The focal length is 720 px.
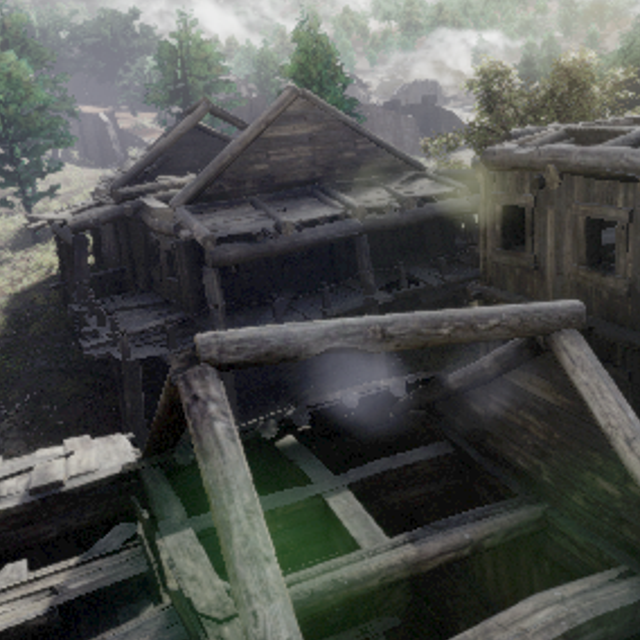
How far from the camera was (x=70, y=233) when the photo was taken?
24687 millimetres

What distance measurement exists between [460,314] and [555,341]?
4.83 feet

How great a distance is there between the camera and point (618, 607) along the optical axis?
7.78m

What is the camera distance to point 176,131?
29.9 meters

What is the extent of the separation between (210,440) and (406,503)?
5.11 metres

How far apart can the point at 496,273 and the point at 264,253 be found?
7.53 metres

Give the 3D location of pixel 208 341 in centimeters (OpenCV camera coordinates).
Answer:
(-115, 21, 815)

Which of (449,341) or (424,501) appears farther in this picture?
(424,501)

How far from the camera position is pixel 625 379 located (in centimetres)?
1165

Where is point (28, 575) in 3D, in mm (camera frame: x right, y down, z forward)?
(-3532, 3147, 9860)

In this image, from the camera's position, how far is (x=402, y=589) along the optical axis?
9.57m

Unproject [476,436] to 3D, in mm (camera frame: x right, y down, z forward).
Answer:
(2611, 1869, 11647)

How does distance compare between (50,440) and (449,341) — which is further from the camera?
(50,440)

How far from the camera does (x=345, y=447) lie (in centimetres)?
1387

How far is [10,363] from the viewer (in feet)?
82.0

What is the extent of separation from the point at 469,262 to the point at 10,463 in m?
14.9

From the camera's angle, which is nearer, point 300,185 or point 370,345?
point 370,345

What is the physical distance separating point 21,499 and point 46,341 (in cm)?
1547

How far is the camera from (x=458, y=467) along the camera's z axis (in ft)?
38.8

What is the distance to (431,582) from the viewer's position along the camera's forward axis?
14909 millimetres

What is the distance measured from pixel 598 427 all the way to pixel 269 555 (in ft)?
14.5

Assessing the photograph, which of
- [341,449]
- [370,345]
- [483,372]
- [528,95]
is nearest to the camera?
[370,345]

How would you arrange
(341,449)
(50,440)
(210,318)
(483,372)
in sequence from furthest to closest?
(50,440) > (210,318) > (341,449) > (483,372)
